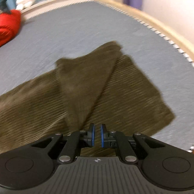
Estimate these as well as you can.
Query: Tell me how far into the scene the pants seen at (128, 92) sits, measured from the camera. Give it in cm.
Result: 25.5
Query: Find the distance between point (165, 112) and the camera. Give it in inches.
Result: 8.8
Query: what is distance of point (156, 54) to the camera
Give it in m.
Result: 0.342
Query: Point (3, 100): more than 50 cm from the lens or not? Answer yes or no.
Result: no
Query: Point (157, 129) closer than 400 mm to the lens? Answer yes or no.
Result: yes
